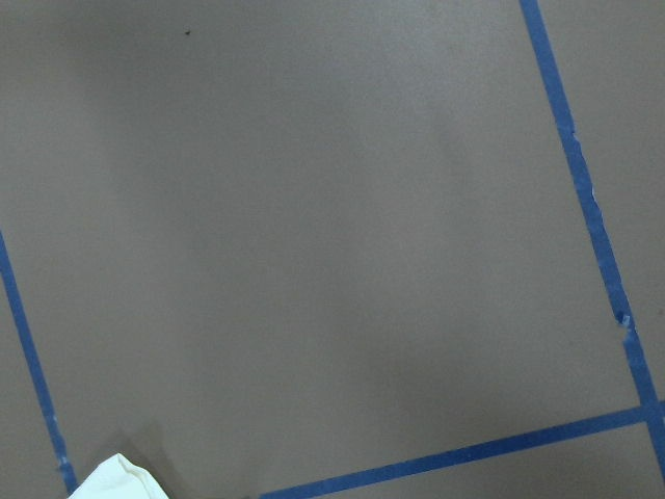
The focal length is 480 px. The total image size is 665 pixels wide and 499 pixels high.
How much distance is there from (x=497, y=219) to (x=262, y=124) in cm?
16.7

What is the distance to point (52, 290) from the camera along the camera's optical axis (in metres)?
0.35

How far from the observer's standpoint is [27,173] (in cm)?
35.2

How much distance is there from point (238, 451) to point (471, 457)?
156 mm

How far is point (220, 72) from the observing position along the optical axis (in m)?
0.33

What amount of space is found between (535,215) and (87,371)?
32.7 centimetres

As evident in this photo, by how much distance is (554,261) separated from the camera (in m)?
0.30

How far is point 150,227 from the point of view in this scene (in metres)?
0.34

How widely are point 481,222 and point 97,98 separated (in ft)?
0.92

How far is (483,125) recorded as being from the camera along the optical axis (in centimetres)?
30.4

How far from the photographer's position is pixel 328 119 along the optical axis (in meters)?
0.32

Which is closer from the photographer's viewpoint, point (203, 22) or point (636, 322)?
point (636, 322)

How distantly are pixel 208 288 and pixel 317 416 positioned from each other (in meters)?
0.12

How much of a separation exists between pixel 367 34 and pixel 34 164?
0.26 meters

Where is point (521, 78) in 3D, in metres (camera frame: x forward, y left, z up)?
(0.300, -0.117, 0.106)

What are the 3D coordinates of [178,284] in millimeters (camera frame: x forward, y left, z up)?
(337, 109, -25)

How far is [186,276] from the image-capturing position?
336 mm

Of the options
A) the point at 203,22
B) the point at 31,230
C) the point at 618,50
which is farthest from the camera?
the point at 31,230

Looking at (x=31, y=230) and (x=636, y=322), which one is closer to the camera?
(x=636, y=322)

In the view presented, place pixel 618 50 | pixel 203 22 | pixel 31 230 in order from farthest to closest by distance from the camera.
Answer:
pixel 31 230, pixel 203 22, pixel 618 50

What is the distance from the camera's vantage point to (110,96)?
34.1 cm

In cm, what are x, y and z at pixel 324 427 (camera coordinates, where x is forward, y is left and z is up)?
(32.2, 0.6, -12.1)

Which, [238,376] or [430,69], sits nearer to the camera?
[430,69]
